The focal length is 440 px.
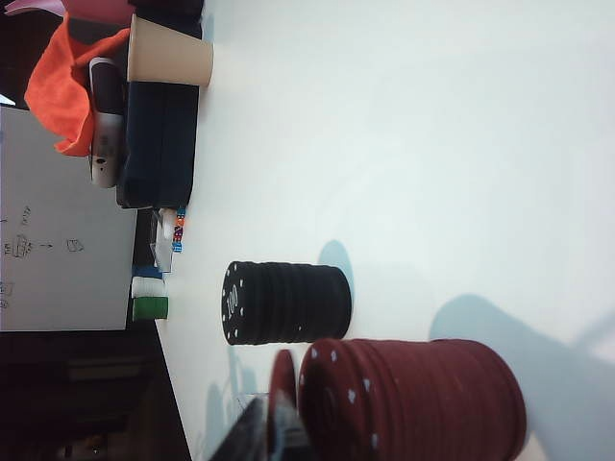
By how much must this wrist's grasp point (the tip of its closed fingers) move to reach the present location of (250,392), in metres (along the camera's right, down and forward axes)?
(-0.039, 0.088, 0.241)

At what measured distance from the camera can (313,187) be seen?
0.256 metres

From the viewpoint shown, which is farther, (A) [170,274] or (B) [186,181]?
(A) [170,274]

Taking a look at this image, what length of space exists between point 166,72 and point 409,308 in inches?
18.23

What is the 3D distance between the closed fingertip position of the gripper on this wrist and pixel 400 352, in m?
0.037

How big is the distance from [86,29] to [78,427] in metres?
3.396

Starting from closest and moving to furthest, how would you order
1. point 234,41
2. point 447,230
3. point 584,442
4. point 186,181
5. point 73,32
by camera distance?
point 584,442 → point 447,230 → point 234,41 → point 186,181 → point 73,32

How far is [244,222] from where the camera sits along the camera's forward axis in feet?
1.245

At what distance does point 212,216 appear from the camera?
0.494 meters

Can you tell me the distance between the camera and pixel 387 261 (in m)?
0.184

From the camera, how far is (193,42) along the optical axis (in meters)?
0.528

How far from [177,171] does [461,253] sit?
51.9 cm

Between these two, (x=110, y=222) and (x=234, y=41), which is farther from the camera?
(x=110, y=222)

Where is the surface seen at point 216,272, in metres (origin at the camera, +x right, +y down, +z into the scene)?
(-0.101, 0.045, 0.459)

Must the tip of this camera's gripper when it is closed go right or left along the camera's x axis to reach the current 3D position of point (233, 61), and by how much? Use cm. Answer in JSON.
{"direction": "left", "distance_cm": 7.3}

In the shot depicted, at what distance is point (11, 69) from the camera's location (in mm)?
2600

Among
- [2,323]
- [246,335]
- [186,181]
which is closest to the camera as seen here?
[246,335]

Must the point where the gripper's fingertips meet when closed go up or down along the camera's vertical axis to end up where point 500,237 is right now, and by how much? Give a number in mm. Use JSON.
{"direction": "up", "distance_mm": 35}

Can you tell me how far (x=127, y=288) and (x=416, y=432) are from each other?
2498 millimetres

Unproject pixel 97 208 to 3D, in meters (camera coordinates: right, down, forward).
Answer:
(-1.107, -0.104, 2.256)

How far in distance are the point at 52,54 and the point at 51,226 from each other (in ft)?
6.002

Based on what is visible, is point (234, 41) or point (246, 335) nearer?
point (246, 335)

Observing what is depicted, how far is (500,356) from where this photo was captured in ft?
0.425

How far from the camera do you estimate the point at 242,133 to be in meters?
0.404

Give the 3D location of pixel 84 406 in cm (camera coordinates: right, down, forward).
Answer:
(-167.8, 130.3, 321.9)

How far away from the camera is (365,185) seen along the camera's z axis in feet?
0.670

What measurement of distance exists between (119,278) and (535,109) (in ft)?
8.172
